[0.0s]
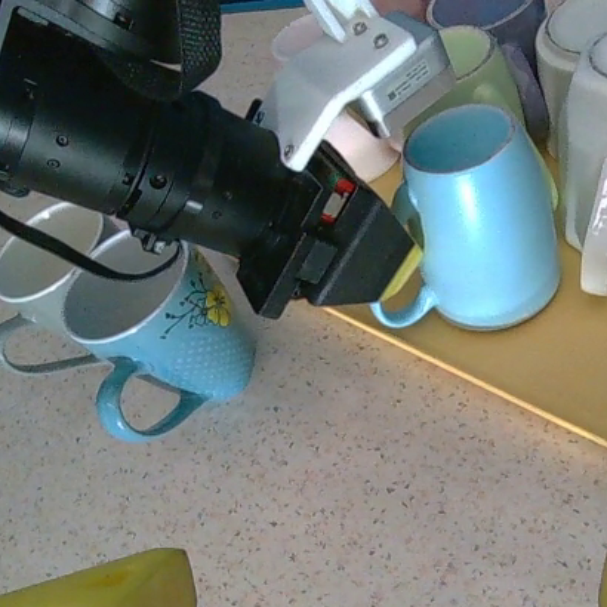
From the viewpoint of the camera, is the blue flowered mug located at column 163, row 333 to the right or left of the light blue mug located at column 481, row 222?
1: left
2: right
1
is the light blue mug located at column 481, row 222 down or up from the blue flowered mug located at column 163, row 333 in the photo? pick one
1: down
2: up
2
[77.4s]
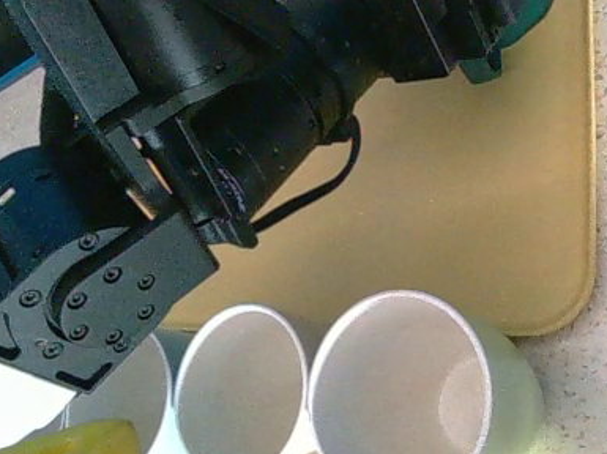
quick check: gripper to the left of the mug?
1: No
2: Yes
2
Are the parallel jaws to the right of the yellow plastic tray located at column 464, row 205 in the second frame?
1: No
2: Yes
1
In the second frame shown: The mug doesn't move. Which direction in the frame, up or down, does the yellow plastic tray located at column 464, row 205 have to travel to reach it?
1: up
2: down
2
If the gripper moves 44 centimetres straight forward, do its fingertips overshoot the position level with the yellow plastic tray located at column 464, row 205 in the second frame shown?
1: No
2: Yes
2
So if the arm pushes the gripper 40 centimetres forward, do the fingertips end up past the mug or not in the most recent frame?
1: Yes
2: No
1
